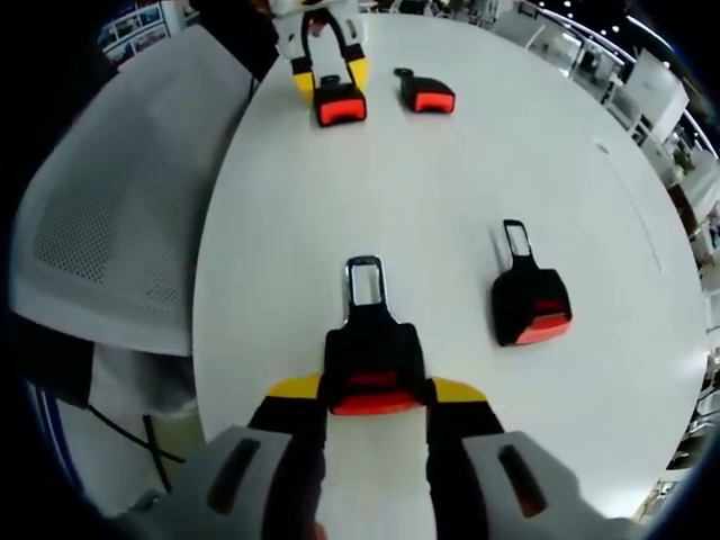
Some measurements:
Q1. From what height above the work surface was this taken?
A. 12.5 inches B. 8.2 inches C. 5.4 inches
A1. C

